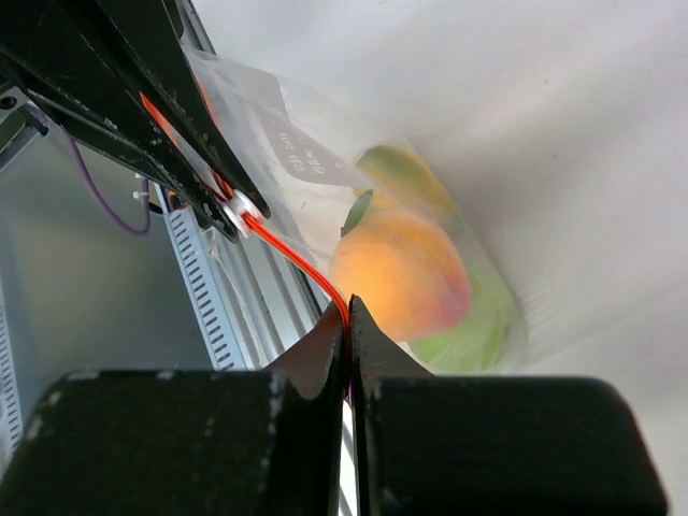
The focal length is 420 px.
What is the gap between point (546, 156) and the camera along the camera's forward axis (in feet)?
1.153

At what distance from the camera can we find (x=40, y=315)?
0.566m

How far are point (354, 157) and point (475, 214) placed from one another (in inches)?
5.09

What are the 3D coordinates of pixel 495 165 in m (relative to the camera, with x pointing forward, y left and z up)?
(0.368, -0.128, 0.084)

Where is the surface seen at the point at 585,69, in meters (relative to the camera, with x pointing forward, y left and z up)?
(0.349, -0.199, 0.161)

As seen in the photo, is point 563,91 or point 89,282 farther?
point 89,282

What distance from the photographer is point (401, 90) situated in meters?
0.417

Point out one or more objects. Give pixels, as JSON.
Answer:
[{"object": "apple", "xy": [478, 323]}]

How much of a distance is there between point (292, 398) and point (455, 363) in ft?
0.943

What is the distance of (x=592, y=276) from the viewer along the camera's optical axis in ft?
1.062

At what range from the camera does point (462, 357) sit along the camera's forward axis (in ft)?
1.016

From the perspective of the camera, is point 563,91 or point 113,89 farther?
point 563,91

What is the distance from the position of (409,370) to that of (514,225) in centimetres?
30.3

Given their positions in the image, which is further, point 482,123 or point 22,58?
point 482,123

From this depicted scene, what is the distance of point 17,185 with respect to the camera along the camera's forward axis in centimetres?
61.8

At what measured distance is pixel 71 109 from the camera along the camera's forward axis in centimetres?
13.7

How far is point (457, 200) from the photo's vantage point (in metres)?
0.377

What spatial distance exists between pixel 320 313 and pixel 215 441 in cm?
38.6
